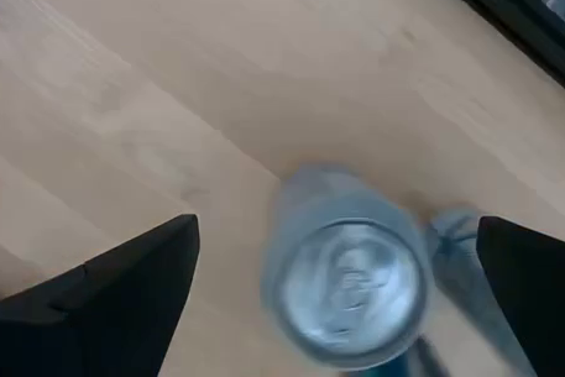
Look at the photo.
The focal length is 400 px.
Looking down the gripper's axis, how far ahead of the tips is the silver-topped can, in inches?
0.8

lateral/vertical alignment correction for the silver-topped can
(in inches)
right by 0.2 and down by 1.1

